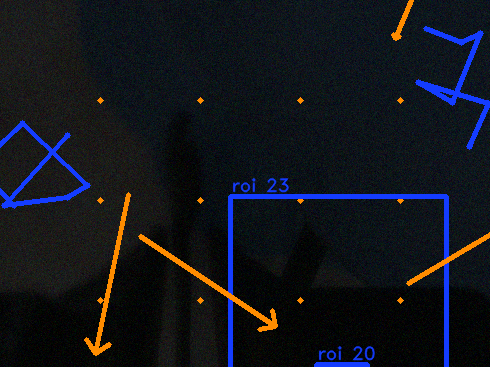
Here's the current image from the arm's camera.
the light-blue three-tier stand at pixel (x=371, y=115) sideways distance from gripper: right 0.040m
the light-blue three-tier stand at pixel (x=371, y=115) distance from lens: 0.069m
